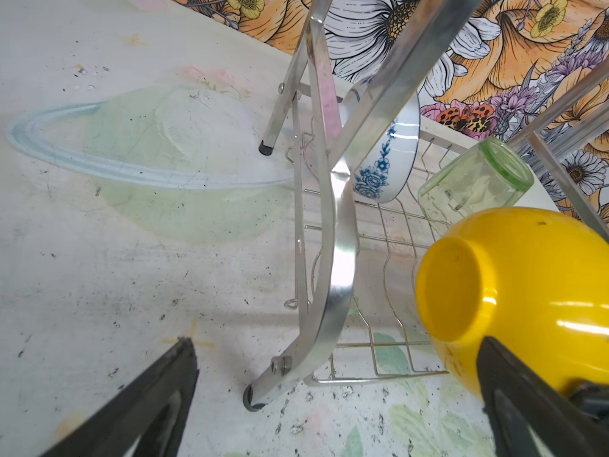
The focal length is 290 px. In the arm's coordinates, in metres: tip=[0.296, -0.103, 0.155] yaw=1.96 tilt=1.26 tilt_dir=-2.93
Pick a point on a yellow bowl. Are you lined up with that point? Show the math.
Yellow bowl: at (522, 277)
Spot straight below the gripper: (233, 418)
Gap right in the picture ≈ 0.082 m
Gap up in the picture ≈ 0.034 m
Picture right, in the arm's axes = (cos(yaw), sin(yaw)) = (cos(1.96), sin(1.96)) = (-0.379, 0.925)
Picture up, in the arm's axes = (-sin(yaw), cos(yaw)) = (-0.925, -0.379)
Move = gap right · picture right + gap up · picture up = 0.082 · (-0.379, 0.925) + 0.034 · (-0.925, -0.379) = (-0.063, 0.063) m
Goal = tip + move = (0.296, -0.103) + (-0.063, 0.063) = (0.233, -0.040) m
Length of the move = √((-0.063)² + 0.063²) = 0.089 m
Lined up (within 0.02 m)? 0.089 ≥ 0.02, so no
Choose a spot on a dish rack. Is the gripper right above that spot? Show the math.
Dish rack: at (341, 314)
Spot straight below the gripper: (233, 418)
Gap right in the picture ≈ 0.007 m
Gap up in the picture ≈ 0.018 m
Picture right, in the arm's axes = (cos(yaw), sin(yaw)) = (cos(1.96), sin(1.96)) = (-0.379, 0.925)
Picture up, in the arm's axes = (-sin(yaw), cos(yaw)) = (-0.925, -0.379)
Move = gap right · picture right + gap up · picture up = 0.007 · (-0.379, 0.925) + 0.018 · (-0.925, -0.379) = (-0.019, 0.000) m
Goal = tip + move = (0.296, -0.103) + (-0.019, 0.000) = (0.277, -0.103) m
Length of the move = √((-0.019)² + 0.000²) = 0.019 m
Lined up (within 0.02 m)? 0.019 < 0.02, so yes
